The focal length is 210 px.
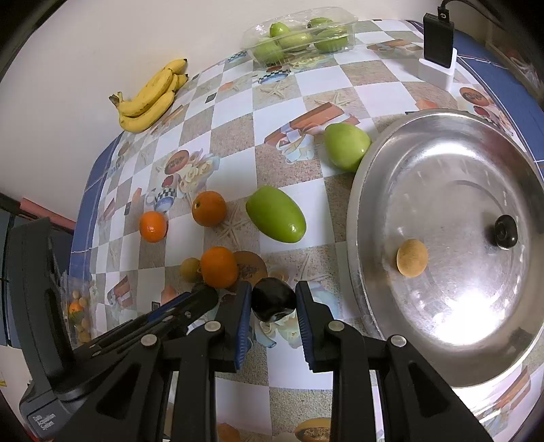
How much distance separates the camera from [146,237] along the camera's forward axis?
22.2cm

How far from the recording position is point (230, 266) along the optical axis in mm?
174

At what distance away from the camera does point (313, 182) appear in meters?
0.183

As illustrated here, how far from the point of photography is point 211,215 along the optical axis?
0.192 m

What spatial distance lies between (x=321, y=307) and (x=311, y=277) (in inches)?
2.74

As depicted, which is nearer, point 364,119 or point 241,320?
point 241,320

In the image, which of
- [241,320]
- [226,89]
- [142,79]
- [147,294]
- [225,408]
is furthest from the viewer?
[142,79]

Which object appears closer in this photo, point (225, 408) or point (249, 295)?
point (249, 295)

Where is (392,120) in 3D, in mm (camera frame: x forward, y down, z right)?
(164, -116, 124)

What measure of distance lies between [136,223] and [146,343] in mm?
280

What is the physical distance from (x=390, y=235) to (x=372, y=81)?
0.646 feet

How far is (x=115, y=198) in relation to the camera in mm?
344

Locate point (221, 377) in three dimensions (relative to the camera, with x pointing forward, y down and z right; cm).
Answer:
(16.7, 14.2, -5.0)

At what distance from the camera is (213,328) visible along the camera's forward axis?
75 mm

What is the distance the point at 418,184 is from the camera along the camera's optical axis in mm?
141

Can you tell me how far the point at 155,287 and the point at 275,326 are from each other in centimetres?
16.6

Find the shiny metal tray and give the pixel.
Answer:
(452,190)

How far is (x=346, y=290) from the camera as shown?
0.149 m
